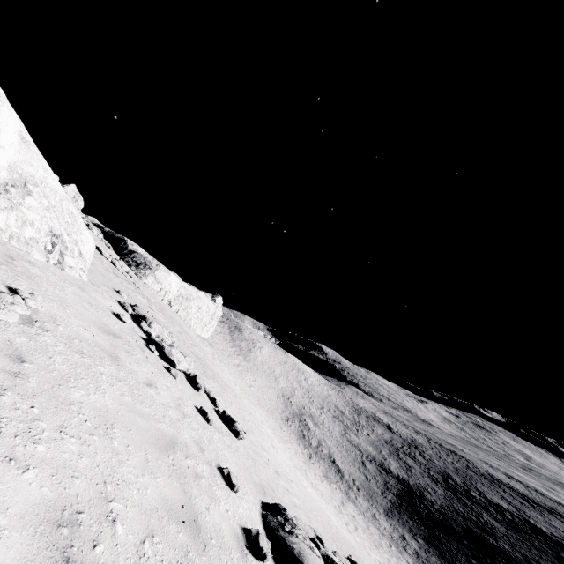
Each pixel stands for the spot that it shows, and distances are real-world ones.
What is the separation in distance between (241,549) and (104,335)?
5.75 meters

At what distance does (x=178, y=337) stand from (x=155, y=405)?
45.5ft

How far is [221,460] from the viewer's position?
709cm

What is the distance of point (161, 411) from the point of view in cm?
637

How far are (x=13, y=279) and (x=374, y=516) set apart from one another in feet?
153

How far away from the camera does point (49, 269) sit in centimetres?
817

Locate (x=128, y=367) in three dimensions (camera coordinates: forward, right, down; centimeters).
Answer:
(687, -374, 209)

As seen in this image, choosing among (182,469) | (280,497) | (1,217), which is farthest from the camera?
(280,497)

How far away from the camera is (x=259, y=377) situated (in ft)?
185

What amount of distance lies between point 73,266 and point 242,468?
8752 millimetres

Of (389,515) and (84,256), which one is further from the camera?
(389,515)

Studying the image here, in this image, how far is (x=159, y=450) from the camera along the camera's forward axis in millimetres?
4809

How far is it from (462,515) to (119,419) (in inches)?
2440

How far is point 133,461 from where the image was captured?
393cm

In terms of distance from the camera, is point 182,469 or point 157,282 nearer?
point 182,469

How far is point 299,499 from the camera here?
39.7 ft

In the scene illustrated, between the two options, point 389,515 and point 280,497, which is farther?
point 389,515

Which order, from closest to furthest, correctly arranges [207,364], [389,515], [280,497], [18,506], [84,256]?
[18,506]
[280,497]
[84,256]
[207,364]
[389,515]

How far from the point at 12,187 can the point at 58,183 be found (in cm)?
237

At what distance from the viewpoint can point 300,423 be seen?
167 ft

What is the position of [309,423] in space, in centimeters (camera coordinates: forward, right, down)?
(5325, 524, 2671)

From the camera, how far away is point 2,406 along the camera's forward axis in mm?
2840

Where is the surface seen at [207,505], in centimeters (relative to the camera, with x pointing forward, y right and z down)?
(465, -123, 368)
